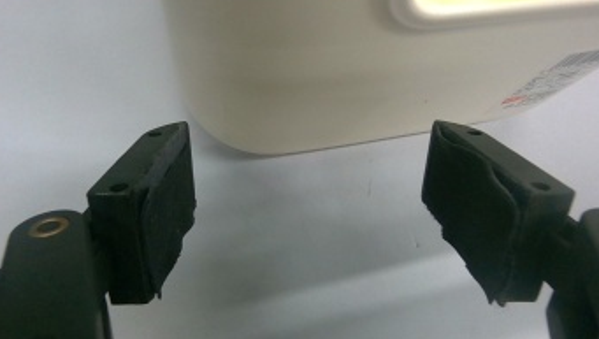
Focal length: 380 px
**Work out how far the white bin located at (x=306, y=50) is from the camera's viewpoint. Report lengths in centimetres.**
Somewhere near 8.6 cm.

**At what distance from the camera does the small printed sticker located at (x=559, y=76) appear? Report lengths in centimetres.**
It's roughly 13.6 cm from the lens.

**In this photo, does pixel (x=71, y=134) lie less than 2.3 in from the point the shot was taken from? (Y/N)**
N

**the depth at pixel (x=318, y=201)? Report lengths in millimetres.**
It's about 152 mm away.

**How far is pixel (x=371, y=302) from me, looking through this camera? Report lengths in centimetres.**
14.2 cm.

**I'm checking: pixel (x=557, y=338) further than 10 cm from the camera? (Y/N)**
N

